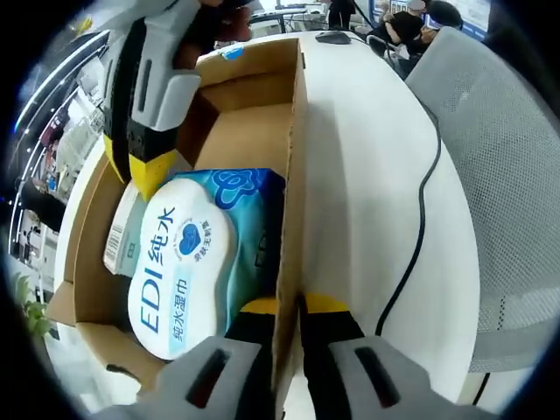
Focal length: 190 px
camera to the white counter at (367, 175) distance pls
A rough figure will do.
Approx. 15 centimetres

I'm wondering how far the white counter at (367, 175) is from point (209, 147). A rough figure will do.
Approx. 18 centimetres

Please report the distance between the lens and point (316, 309). A rough figure will do.
Approx. 8 centimetres

Which object, point (197, 157) or point (396, 143), has more distance to the camera?
Point (197, 157)

Is it point (197, 159) or point (239, 200) that's closer to the camera?
Point (239, 200)

What's the depth to point (405, 320)? A rough figure will do.
Approx. 10 centimetres

Estimate how far from the lens point (209, 147) is. A rough figure will do.
Approx. 19 centimetres

